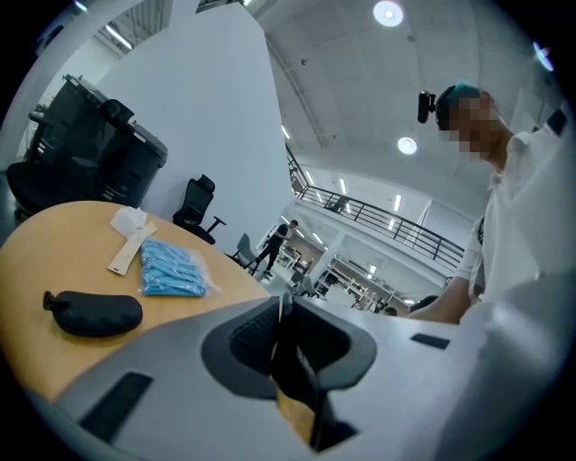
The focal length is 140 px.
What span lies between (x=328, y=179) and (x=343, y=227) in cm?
426.4

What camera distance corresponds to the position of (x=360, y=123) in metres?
3.836

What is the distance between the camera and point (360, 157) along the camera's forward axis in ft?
15.381

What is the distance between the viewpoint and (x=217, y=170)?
1.877 meters

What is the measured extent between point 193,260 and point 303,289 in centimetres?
201.4

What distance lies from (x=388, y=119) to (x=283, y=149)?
3.941 metres

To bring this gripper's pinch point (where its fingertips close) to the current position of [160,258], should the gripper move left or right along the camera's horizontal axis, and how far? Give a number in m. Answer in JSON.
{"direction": "left", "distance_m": 0.368}

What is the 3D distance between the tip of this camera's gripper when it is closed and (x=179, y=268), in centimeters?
40.5

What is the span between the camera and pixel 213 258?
67.2 centimetres

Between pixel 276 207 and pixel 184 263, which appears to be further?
pixel 276 207

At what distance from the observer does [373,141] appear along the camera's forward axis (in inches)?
161.65

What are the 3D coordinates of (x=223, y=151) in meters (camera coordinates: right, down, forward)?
(-0.942, -1.173, 1.797)

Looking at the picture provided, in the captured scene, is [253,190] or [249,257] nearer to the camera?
[249,257]

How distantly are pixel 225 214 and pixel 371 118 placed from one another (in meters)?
5.435

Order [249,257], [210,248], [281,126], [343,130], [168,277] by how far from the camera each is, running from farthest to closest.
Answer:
1. [343,130]
2. [281,126]
3. [249,257]
4. [210,248]
5. [168,277]

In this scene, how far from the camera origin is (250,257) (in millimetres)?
1883

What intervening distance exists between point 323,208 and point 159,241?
4.607 metres

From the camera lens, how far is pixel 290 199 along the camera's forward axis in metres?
3.294

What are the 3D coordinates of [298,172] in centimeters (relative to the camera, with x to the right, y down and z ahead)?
(50.3, -224.6, 515.2)

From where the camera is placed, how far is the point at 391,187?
469.6 centimetres

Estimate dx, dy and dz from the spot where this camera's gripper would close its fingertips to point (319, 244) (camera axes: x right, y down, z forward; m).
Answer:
(1.716, 0.740, 6.571)

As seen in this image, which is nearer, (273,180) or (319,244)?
(273,180)

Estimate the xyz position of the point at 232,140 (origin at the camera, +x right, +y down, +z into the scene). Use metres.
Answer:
(-0.816, -1.369, 1.795)

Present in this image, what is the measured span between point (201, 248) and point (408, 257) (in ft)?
13.680

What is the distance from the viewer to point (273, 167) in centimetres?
253.4

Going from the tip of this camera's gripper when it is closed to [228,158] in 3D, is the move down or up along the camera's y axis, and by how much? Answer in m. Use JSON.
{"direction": "up", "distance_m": 1.152}

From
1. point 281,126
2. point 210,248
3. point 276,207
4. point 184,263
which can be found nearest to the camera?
point 184,263
